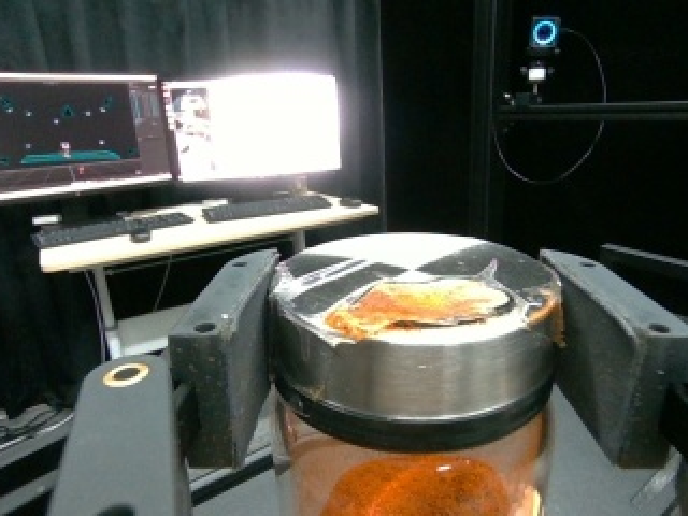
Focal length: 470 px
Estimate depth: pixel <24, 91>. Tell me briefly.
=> The camera is separated from pixel <24, 91> by 140.8 cm.
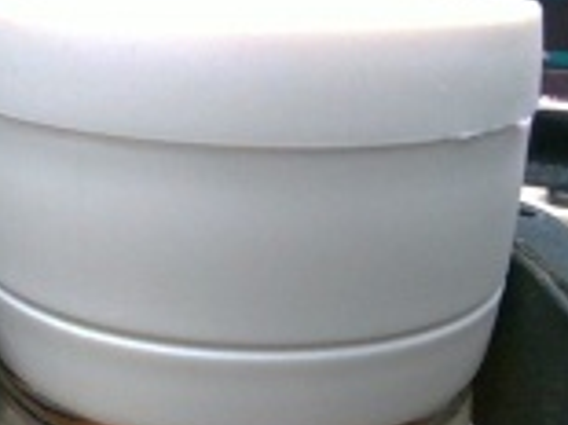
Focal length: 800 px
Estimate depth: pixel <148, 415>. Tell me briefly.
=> The camera is separated from pixel <148, 415> by 7.5 cm.
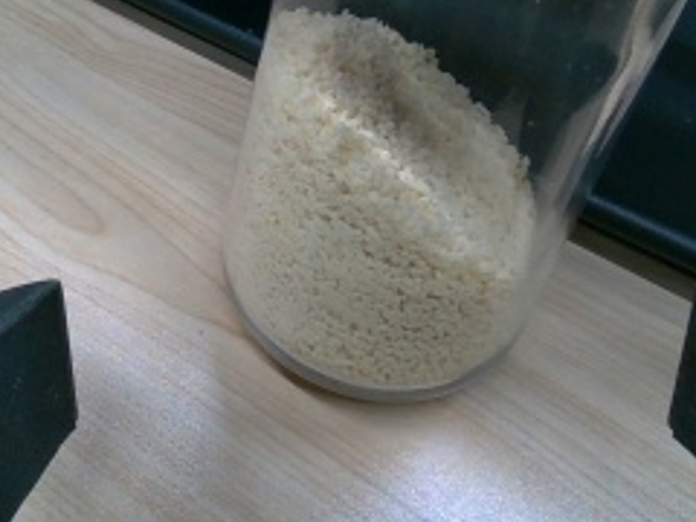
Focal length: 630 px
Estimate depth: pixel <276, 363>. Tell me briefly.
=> The camera is separated from pixel <276, 363> by 18.1 cm.
